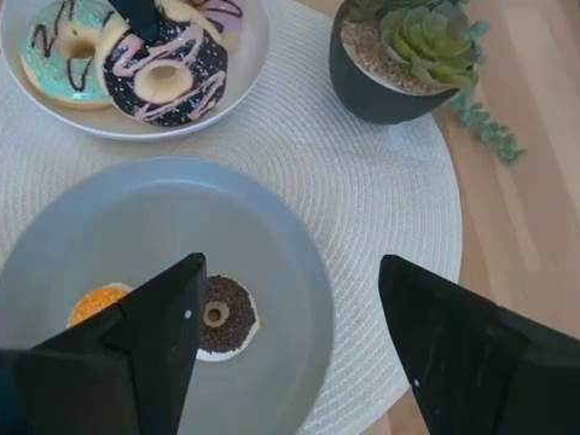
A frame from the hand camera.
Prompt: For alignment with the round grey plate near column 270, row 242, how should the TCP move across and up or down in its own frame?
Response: Left by 0.3 cm / down by 5.4 cm.

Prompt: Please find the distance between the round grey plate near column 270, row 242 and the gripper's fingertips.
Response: Around 15.7 cm.

